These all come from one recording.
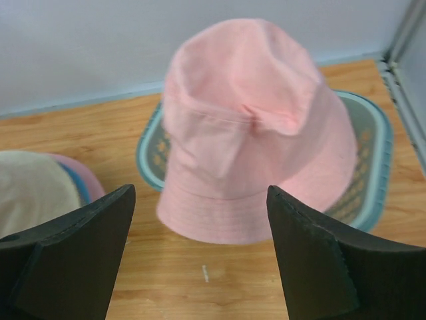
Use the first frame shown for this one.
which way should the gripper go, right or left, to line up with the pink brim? left
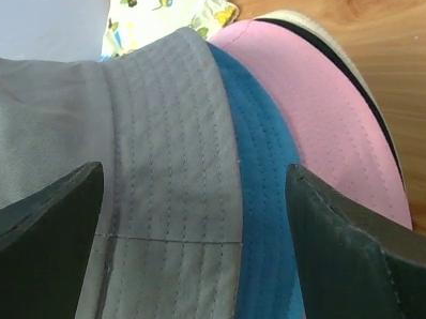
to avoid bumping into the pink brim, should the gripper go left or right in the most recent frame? left
